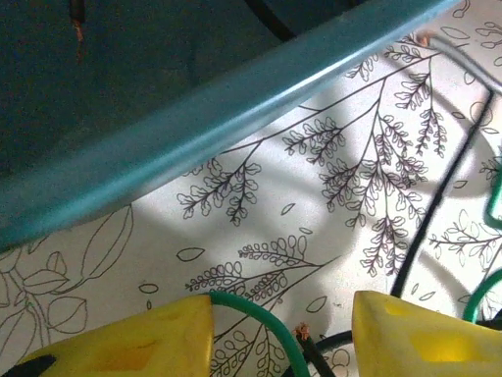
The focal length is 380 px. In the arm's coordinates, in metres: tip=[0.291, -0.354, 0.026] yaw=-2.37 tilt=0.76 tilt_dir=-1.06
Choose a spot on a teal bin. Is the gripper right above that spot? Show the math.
Teal bin: pixel (217, 32)
Where the gripper would land: (276, 311)
Gap right in the image ≈ -0.018 m
Gap up in the image ≈ 0.079 m
Image right, in the arm's axes = (cos(yaw), sin(yaw)) = (cos(-2.37), sin(-2.37)) = (-0.717, -0.697)
Image up, in the arm's axes = (-sin(yaw), cos(yaw)) = (0.697, -0.717)
Move = gap right × image right + gap up × image up = -0.018 × (-0.717, -0.697) + 0.079 × (0.697, -0.717) = (0.068, -0.044) m
Goal = tip + move = (0.291, -0.354) + (0.068, -0.044) = (0.359, -0.398) m
Length of the move = √(0.068² + (-0.044)²) = 0.081 m
Lined up (within 0.02 m)? 0.081 ≥ 0.02, so no
